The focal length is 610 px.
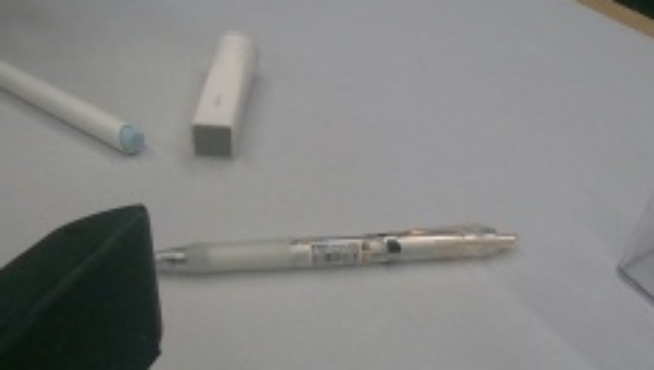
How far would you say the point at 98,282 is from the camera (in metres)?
0.074

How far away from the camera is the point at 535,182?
298 millimetres

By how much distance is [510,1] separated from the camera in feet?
1.666

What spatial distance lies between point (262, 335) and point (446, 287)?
2.91 inches

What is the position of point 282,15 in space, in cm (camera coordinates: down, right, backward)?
(-12.1, -3.1, -43.4)

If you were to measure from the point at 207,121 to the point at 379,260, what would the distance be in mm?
103

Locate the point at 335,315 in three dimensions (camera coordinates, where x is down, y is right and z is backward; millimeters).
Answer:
(48, 3, -221)

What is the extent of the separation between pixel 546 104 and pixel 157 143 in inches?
9.02

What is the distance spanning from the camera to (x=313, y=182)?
11.13 inches

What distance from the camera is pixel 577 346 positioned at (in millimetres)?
217

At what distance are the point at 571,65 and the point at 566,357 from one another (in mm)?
266

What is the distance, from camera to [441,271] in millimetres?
243

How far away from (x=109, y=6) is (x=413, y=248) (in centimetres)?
29.0

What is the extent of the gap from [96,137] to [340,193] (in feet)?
0.390

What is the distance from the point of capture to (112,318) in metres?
0.077

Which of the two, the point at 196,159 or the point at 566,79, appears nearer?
the point at 196,159

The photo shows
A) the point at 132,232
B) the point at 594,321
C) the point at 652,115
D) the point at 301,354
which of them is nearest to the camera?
the point at 132,232

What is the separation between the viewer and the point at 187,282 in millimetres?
229

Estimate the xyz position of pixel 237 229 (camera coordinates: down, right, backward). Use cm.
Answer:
(1.8, -3.6, -25.4)

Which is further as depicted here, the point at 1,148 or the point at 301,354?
the point at 1,148

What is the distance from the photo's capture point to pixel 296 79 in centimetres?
36.1

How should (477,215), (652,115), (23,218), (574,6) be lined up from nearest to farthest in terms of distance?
(23,218) → (477,215) → (652,115) → (574,6)

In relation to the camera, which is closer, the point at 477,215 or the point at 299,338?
the point at 299,338
